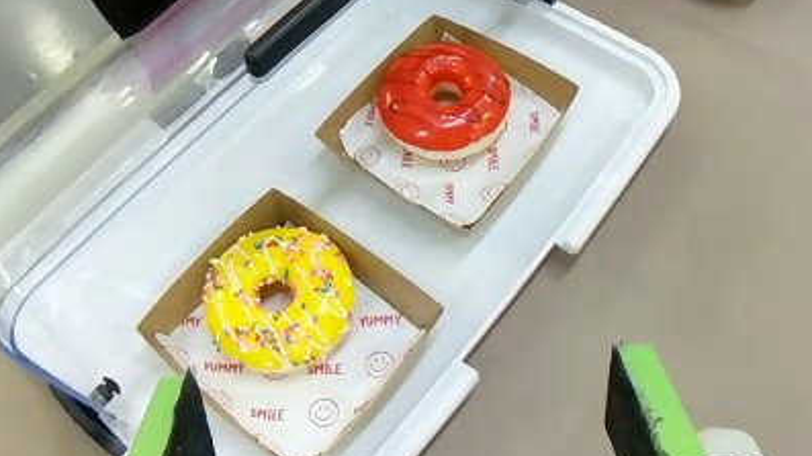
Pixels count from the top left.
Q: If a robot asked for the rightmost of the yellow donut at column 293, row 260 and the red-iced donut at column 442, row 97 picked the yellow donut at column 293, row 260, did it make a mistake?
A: yes
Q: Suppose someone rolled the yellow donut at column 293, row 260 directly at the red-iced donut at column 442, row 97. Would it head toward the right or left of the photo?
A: right
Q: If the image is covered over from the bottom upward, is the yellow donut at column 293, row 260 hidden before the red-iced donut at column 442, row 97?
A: yes
